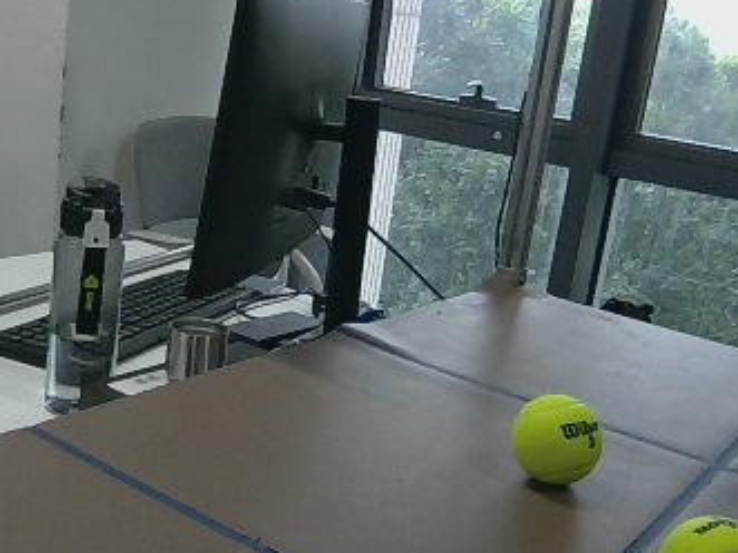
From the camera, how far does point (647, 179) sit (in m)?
2.738

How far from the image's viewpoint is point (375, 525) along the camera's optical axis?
689mm

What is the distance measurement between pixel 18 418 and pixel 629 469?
584 millimetres

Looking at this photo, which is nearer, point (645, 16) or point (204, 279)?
point (204, 279)

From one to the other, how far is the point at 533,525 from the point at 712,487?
19.5cm

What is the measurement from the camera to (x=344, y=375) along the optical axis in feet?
3.153

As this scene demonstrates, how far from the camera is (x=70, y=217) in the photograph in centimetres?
99.4

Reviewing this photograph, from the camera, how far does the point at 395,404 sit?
35.82 inches

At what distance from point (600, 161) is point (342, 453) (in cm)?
211.0

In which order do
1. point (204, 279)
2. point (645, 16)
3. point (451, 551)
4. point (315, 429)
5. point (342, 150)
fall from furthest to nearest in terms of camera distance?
point (645, 16)
point (342, 150)
point (204, 279)
point (315, 429)
point (451, 551)

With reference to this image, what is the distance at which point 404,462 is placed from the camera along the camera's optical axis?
0.792 meters

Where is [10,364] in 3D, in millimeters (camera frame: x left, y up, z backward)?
(403, -99, -1145)

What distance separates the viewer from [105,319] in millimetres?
1018

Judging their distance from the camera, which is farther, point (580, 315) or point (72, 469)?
point (580, 315)

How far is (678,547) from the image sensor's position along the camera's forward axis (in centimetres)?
61.7

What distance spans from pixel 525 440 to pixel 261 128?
461 millimetres

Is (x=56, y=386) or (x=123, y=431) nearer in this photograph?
(x=123, y=431)

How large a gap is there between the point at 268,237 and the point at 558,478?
1.720ft

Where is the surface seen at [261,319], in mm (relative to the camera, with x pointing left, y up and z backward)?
(141, -57, -1356)

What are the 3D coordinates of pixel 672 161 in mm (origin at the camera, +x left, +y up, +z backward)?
(-775, 294, -2700)

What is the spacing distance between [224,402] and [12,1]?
1.770m

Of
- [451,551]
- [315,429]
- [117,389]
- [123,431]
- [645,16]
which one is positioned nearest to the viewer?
[451,551]

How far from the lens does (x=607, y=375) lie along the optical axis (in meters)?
1.076
